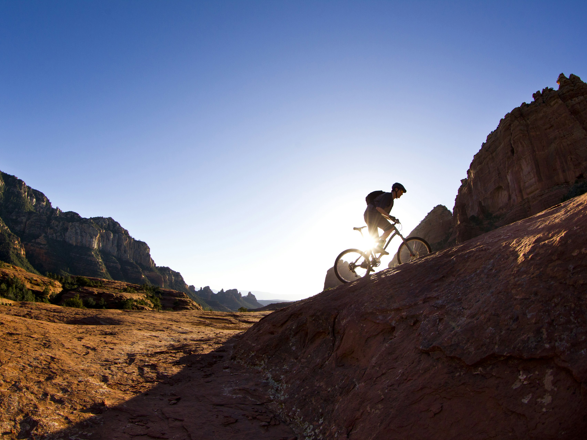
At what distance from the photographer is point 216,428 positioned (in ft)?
12.8

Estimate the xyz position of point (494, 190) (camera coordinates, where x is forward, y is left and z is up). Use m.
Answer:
(59.75, -37.59, 5.60)

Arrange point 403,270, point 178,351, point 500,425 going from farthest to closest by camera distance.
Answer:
point 178,351
point 403,270
point 500,425

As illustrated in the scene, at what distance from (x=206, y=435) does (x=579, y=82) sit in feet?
225

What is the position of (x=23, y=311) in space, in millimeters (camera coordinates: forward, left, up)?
(8445, 7675, -2610)

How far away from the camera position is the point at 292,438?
382 centimetres

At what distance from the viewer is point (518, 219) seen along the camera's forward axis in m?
52.4

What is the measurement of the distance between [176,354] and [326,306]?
138 inches

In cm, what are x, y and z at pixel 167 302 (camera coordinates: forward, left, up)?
(4437, 1852, -1211)

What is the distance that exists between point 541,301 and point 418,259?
120 inches

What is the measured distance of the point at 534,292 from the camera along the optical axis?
3.21m

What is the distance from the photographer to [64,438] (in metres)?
3.34

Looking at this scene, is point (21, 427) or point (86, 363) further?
point (86, 363)

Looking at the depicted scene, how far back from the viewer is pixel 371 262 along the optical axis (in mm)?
8811

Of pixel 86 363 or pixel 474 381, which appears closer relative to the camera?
pixel 474 381

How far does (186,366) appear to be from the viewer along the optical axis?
239 inches

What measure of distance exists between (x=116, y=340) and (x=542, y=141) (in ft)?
205

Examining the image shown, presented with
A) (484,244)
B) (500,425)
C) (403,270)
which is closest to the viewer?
(500,425)

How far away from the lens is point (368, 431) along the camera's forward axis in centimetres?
329

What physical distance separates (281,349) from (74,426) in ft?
11.8

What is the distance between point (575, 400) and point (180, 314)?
44.2 feet

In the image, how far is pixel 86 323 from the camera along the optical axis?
8.99 m
